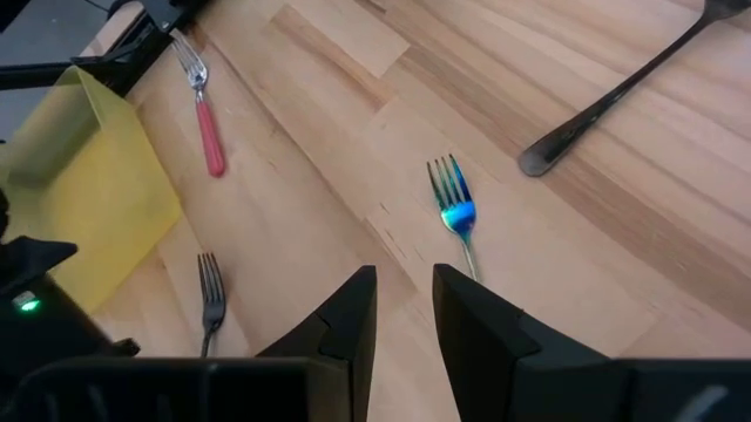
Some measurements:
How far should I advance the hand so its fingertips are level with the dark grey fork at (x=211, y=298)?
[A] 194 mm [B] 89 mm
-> A
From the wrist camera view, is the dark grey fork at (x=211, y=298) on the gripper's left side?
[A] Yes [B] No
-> A
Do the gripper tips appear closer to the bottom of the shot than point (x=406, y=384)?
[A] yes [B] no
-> B
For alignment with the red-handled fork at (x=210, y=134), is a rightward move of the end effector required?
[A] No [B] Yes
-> A
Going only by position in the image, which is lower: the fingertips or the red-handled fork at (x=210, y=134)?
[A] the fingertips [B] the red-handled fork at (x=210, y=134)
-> A
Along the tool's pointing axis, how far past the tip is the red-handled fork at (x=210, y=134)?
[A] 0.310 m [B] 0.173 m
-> A
